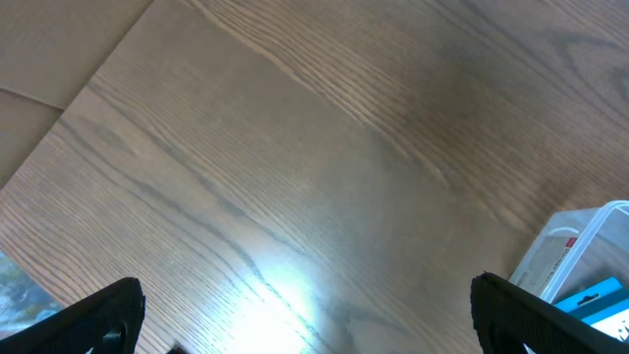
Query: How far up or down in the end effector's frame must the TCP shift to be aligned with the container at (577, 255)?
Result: 0.130 metres down
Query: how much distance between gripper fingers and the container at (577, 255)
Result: 0.331 metres
